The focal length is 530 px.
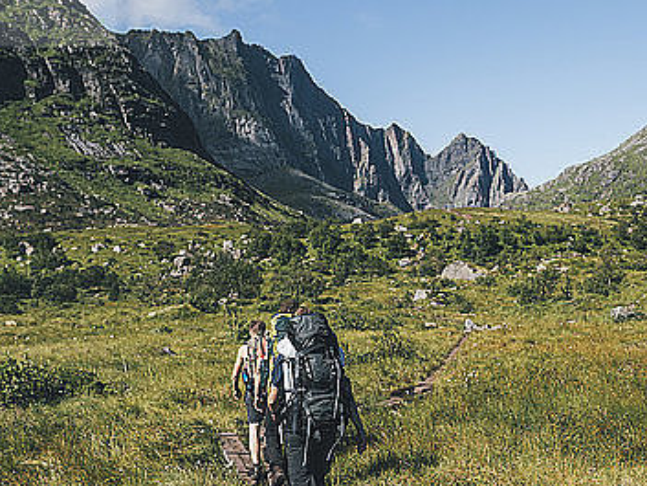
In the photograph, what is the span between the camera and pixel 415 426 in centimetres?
1071

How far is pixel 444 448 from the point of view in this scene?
9305 mm

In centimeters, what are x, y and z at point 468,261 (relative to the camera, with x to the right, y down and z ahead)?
(1140, 148, 4020)

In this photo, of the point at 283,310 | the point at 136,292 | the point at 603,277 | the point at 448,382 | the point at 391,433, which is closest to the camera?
the point at 283,310

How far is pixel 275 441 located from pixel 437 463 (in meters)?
2.97

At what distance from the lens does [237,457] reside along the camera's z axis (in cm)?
970

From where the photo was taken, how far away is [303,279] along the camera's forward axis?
3937cm

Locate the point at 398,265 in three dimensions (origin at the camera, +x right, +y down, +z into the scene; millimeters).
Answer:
(6187, 1855, 42248)

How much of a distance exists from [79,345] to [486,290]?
2396 cm

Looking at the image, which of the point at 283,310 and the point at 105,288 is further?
the point at 105,288

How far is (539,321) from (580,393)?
15840 mm

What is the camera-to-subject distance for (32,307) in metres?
42.5

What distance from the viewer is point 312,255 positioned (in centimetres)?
4538

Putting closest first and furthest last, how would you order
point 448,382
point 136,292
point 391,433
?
point 391,433 → point 448,382 → point 136,292

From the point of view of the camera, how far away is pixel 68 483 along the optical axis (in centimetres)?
833

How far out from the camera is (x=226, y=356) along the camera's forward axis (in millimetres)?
19634

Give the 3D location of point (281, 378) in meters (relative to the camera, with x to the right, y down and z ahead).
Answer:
(-0.51, 1.72, 6.64)

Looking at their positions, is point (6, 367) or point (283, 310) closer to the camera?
point (283, 310)

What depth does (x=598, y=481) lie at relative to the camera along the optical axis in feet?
23.5

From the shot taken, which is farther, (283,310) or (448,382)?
(448,382)

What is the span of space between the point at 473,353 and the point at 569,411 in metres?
8.07

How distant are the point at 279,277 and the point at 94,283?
53.9 ft

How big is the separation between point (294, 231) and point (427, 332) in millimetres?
27409
